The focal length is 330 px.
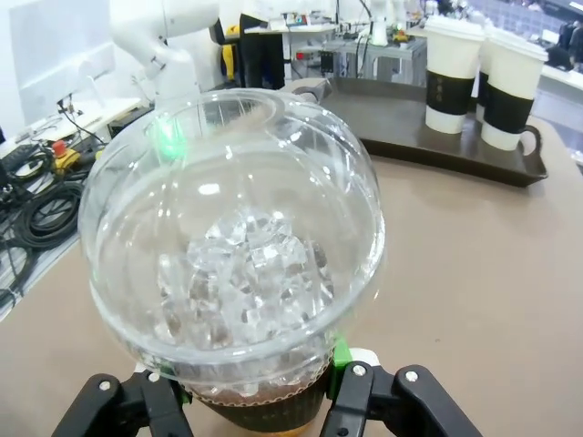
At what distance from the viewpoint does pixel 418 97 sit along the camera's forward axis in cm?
56.8

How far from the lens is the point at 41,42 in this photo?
89.6 centimetres

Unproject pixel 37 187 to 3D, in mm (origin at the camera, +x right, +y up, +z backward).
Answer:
(-681, 108, -694)

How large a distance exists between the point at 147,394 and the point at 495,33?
529 millimetres

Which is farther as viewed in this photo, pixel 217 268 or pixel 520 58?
pixel 520 58

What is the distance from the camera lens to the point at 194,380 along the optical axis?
7.3 centimetres

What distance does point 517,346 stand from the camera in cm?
19.7

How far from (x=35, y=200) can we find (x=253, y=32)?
1940 mm

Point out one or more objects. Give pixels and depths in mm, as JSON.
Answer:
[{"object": "cup", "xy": [241, 264], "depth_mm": 81}]

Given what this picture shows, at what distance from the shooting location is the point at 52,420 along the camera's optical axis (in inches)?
6.52

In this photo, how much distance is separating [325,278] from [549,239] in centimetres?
33.1

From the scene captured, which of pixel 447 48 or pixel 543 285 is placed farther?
pixel 447 48

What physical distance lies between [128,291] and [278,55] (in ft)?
8.444

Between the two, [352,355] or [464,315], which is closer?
[352,355]

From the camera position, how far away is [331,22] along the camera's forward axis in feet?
6.767

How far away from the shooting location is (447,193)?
0.350 meters

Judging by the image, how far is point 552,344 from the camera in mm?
190

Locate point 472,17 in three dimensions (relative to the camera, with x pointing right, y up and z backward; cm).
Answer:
(119.7, 139.5, -164.9)
